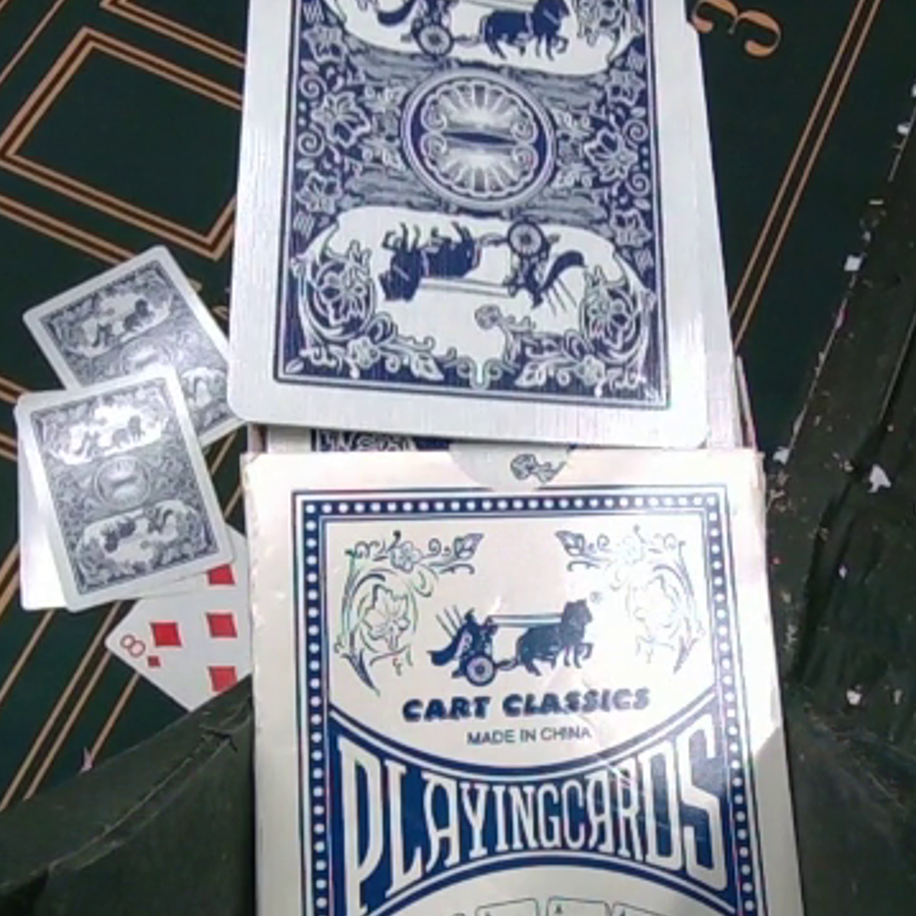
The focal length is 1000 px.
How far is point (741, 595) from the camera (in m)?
0.126
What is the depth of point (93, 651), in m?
0.367
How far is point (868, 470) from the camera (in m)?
0.436
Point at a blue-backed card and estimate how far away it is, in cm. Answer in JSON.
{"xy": [470, 246], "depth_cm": 13.3}
